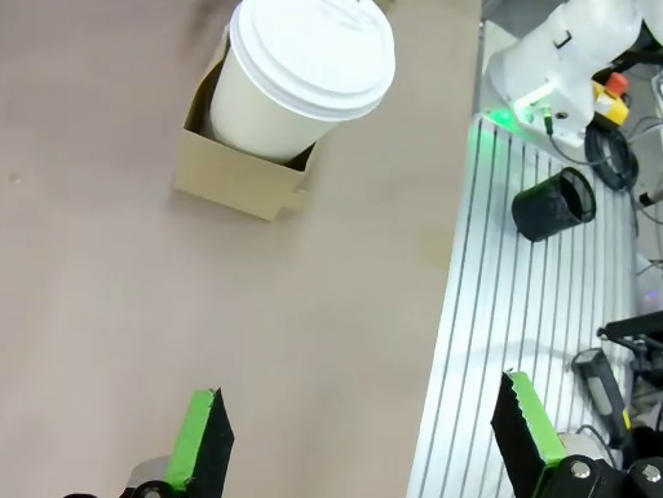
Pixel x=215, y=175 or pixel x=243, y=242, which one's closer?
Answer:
pixel x=215, y=175
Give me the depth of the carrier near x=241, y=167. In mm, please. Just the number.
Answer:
298
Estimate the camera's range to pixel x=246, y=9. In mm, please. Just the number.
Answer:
201
